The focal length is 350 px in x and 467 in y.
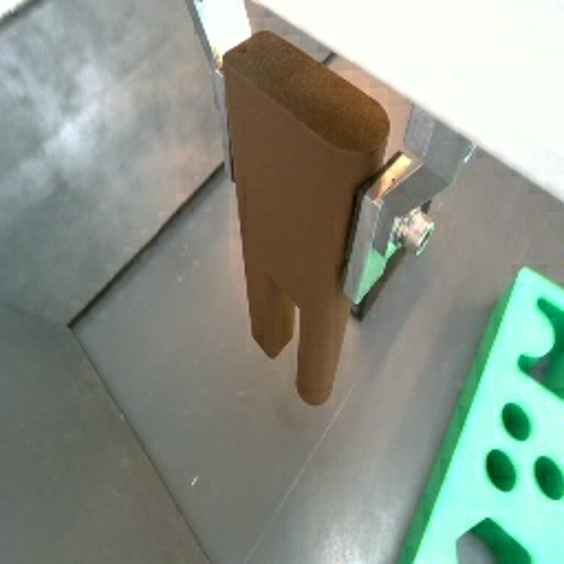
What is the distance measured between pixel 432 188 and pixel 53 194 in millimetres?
373

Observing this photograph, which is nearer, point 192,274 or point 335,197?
point 335,197

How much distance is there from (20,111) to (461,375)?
46.5 cm

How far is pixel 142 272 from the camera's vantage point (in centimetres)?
38.8

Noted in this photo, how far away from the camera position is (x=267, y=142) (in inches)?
5.13

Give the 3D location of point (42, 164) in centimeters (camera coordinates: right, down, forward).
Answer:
(-23.5, -9.1, 34.4)

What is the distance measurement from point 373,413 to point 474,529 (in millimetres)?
97

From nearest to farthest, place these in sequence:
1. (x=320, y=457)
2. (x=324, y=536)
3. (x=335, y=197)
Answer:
(x=335, y=197), (x=324, y=536), (x=320, y=457)

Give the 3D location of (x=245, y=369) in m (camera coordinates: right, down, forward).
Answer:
(-0.029, 0.062, 0.335)

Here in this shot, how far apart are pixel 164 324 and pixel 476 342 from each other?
0.312 m

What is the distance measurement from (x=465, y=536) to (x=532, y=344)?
126 mm

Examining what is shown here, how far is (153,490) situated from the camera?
0.929 ft

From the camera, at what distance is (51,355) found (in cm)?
32.0

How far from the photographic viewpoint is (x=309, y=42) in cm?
48.8

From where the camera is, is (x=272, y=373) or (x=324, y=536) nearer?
(x=324, y=536)

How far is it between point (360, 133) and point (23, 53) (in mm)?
381

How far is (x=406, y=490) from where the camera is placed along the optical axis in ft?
0.934

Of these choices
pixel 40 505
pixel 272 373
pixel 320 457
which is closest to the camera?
pixel 40 505

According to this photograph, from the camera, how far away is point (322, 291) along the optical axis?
0.500 ft

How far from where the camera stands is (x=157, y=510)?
10.78 inches

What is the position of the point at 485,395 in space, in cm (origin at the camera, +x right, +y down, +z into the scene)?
(16.0, 6.4, 26.1)

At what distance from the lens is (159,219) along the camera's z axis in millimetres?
397
